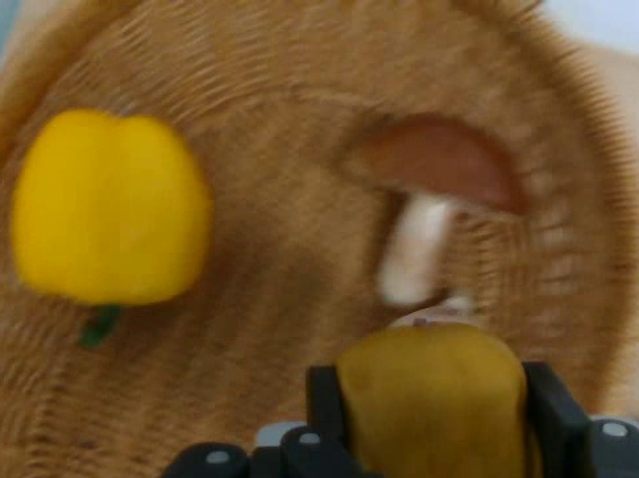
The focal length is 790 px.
### If the image is cropped to the columns between its left edge and the mushroom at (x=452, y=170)'s center, is the yellow pepper at (x=112, y=196)'s center inside the crop?
yes

### If the arm is centered on the yellow pepper at (x=112, y=196) and needs to be centered on the mushroom, does it move left or right in the camera view?
right

